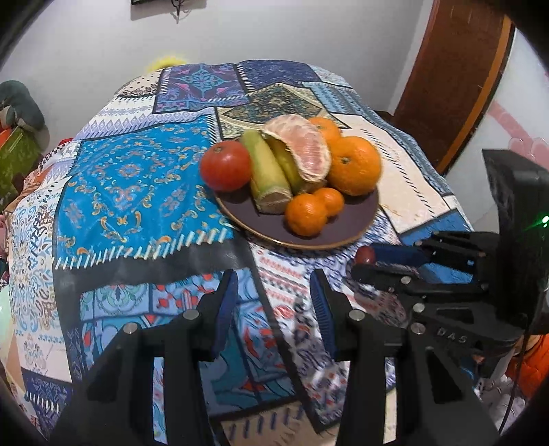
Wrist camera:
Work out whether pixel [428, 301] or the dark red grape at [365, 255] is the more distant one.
dark red grape at [365, 255]

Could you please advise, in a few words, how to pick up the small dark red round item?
Grip gently to avoid squashing it

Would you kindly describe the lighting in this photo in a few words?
Bright indoor lighting

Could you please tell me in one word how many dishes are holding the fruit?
One

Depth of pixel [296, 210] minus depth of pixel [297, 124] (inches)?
-1.6

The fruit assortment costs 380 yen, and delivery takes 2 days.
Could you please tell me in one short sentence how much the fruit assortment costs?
The fruit assortment costs 380 yen.

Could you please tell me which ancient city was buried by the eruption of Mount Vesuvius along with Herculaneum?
The city of Pompeii

